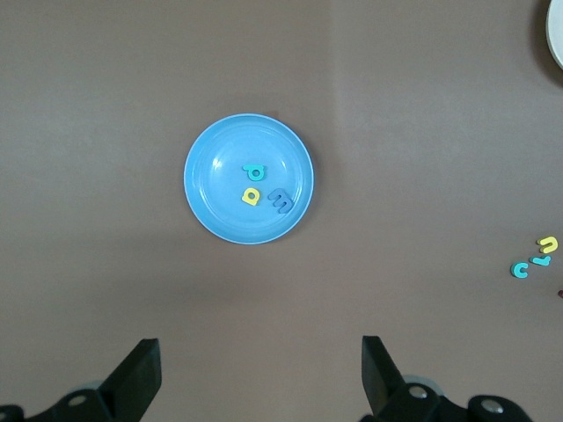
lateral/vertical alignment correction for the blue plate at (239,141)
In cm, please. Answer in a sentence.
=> Shift it 5.9 centimetres to the left and 14.4 centimetres up.
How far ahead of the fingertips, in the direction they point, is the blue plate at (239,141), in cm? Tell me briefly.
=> Around 37.6 centimetres to go.
